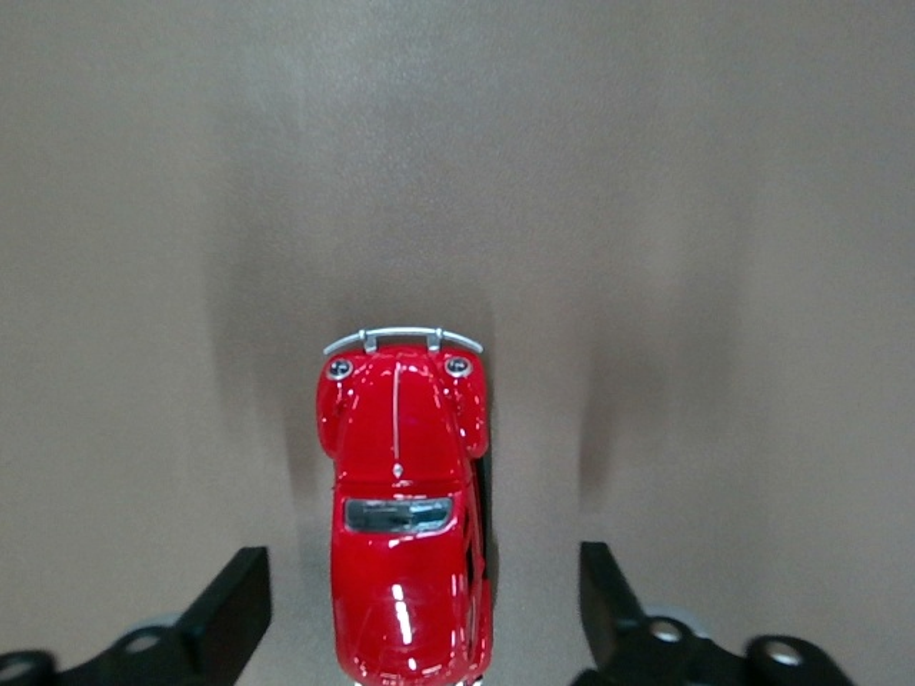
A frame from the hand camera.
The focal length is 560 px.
move needed by the fingertips to reach the red beetle toy located at 408,506, gripper frame
[1] 0.3 centimetres to the left, 2.6 centimetres down, 2.8 centimetres back [2] 0.3 centimetres to the left, 2.6 centimetres up, 2.8 centimetres back
[2] 0.3 centimetres to the left, 2.6 centimetres up, 2.8 centimetres back
